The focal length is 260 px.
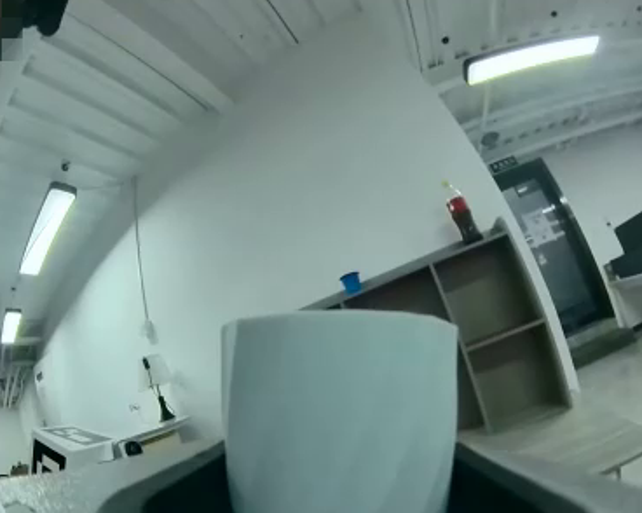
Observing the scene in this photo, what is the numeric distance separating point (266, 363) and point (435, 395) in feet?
0.148

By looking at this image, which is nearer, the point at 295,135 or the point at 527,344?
the point at 527,344

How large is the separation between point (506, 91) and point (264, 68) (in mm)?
2270

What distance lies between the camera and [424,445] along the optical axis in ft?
0.176

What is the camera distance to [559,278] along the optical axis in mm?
2594

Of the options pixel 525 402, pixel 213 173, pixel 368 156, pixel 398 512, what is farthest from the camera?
pixel 213 173

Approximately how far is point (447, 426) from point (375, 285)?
770 millimetres

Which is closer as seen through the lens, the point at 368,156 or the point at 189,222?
the point at 368,156

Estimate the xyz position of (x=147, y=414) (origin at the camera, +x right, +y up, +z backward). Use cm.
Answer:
(-113.0, -94.1, -131.8)

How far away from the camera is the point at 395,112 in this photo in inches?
42.20

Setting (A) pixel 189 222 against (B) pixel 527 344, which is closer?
(B) pixel 527 344

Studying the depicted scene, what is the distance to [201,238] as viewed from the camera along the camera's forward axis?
140.9 cm

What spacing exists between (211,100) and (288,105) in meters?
0.519

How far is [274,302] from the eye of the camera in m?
1.108

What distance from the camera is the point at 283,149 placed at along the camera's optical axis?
1.283 meters

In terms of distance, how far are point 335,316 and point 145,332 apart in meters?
1.862

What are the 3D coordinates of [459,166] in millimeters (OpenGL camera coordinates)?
(506, 351, -908)

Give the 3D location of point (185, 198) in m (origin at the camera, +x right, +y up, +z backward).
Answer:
(-0.824, 0.377, -1.558)

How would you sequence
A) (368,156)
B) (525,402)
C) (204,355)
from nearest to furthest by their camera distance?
1. (525,402)
2. (368,156)
3. (204,355)

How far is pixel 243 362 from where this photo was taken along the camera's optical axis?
6.3 cm

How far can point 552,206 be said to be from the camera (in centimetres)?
284.2

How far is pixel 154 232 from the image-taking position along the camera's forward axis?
165.0 centimetres

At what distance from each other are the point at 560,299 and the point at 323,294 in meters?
3.341
